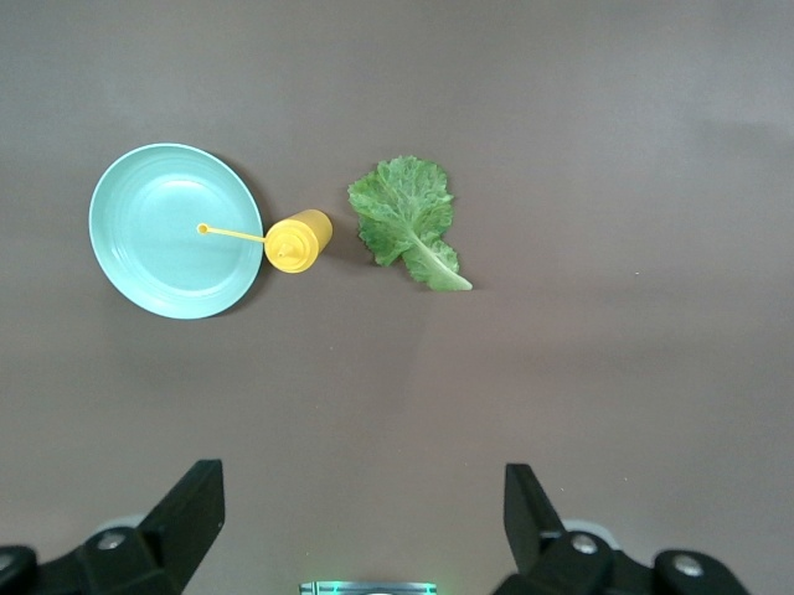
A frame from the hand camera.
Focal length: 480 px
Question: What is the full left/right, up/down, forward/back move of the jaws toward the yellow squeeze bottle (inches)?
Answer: 3.0 inches left; 3.2 inches up; 10.4 inches forward.

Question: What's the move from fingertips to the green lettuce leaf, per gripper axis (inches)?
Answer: 0.6 inches right; 4.9 inches up; 15.3 inches forward.

